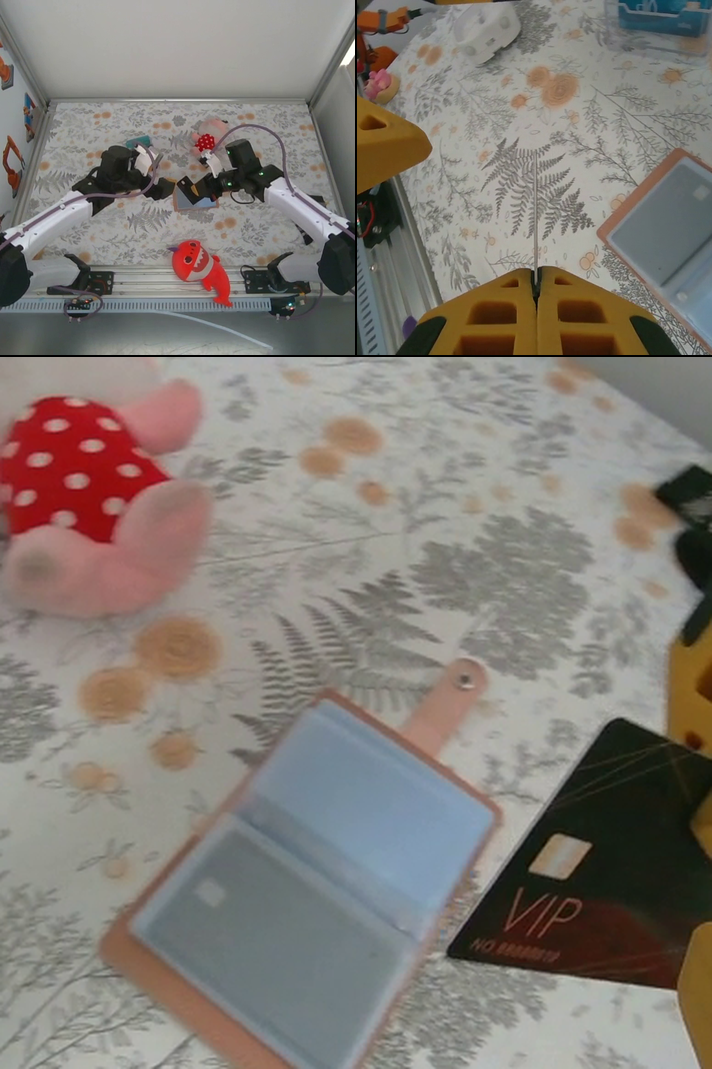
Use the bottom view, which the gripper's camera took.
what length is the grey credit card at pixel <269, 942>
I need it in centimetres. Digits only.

9.5

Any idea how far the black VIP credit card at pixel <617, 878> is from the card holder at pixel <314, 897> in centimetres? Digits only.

16.7

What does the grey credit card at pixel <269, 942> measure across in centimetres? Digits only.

6.2

